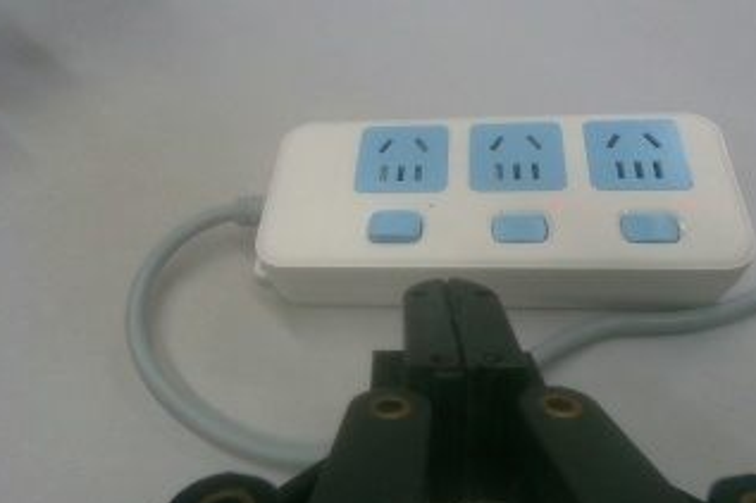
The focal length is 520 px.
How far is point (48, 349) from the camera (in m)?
0.202
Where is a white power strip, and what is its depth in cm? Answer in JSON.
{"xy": [571, 208], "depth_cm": 17.4}
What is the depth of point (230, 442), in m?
0.172
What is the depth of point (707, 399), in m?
0.167
